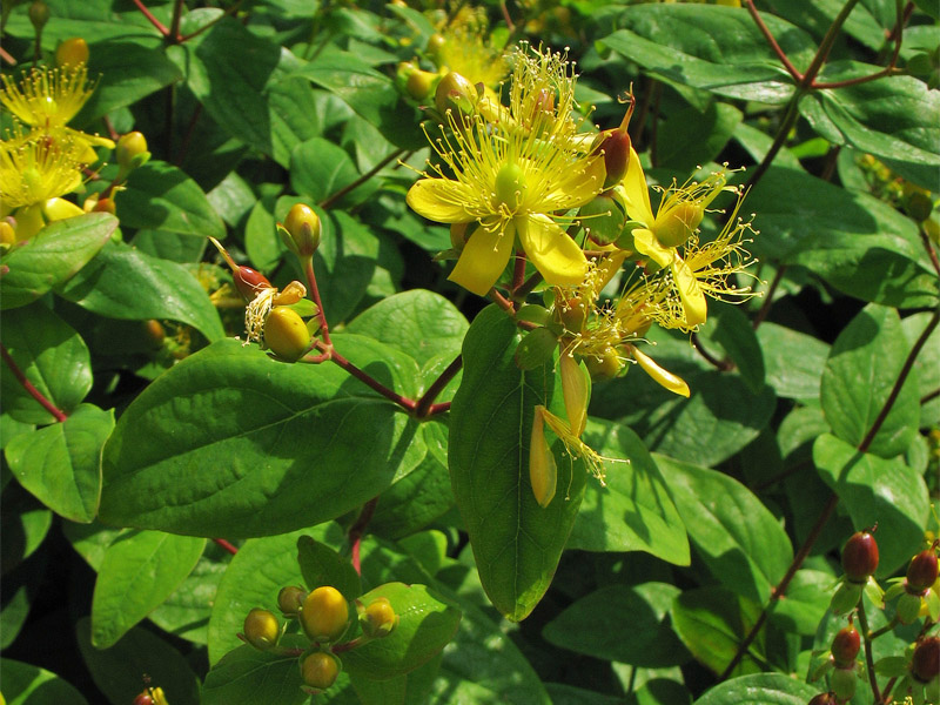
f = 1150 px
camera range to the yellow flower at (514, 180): 23.1cm
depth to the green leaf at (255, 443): 23.0cm
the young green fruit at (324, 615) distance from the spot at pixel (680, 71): 17.7cm
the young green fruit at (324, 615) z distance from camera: 21.3cm
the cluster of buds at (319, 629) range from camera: 21.3cm
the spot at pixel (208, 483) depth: 22.7cm
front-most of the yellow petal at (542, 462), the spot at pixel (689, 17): The yellow petal at (542, 462)
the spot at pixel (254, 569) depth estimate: 25.1cm
